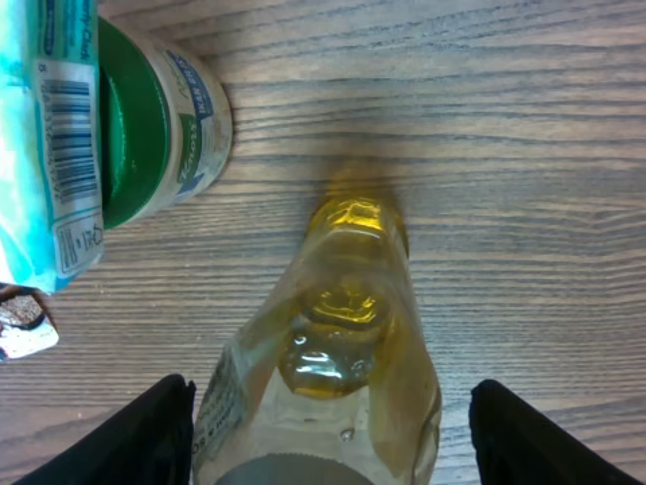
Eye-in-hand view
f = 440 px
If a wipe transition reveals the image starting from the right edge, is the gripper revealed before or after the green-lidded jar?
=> Before
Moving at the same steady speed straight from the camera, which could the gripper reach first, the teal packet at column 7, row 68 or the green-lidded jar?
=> The teal packet
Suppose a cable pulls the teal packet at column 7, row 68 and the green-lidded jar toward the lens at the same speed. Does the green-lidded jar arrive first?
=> No
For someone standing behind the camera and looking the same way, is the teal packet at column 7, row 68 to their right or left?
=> Left
